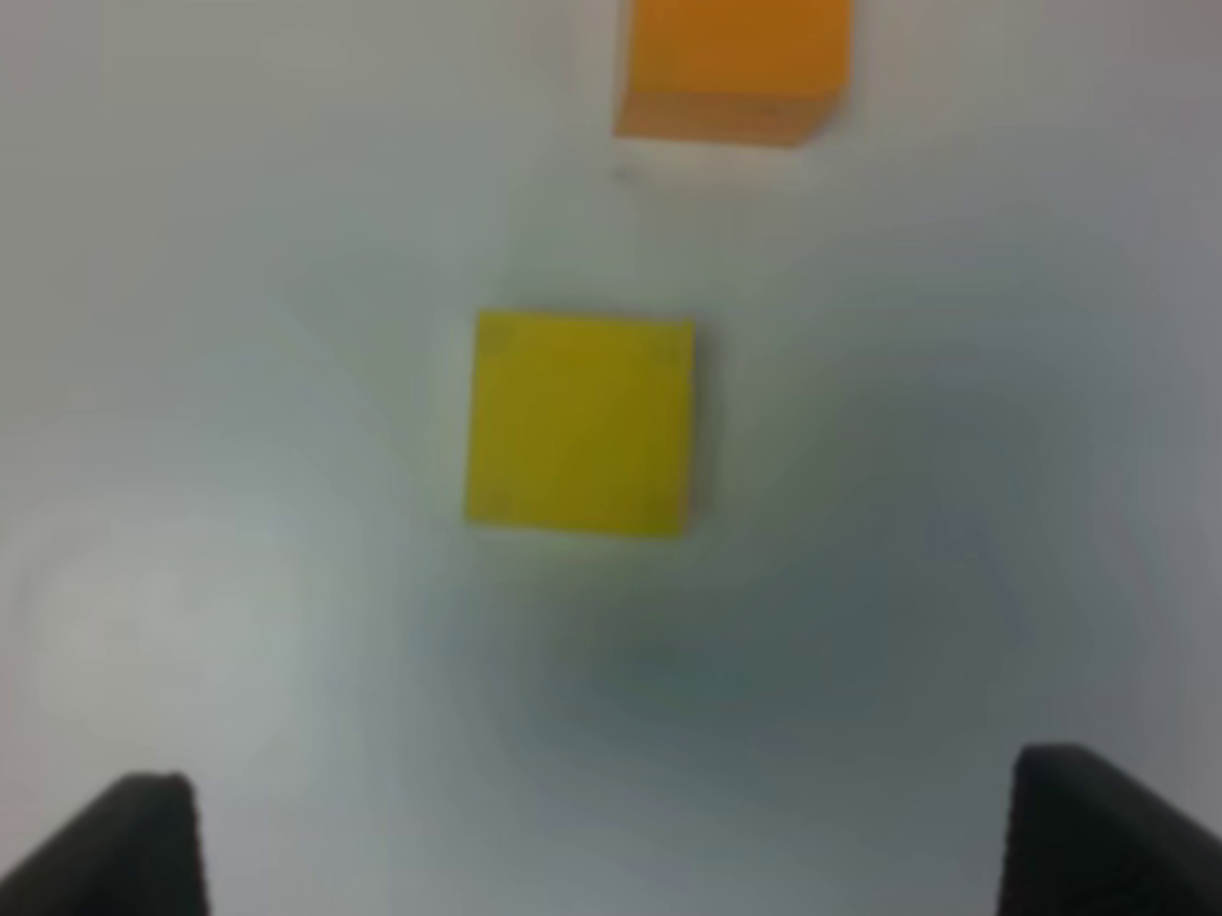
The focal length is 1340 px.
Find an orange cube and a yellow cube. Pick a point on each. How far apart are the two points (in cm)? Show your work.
Orange cube: pixel (736, 45), depth ≈ 25.0 cm
Yellow cube: pixel (577, 423), depth ≈ 24.5 cm
Gap across the image ≈ 7.6 cm
Depth gap = 25.0 - 24.5 = 0.5 cm
Total distance = √(gap across the image² + depth gap²) = √(7.6² + 0.5²) = 7.6 cm
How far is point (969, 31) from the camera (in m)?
0.294
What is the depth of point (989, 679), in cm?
28.6
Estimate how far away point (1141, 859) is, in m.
0.100
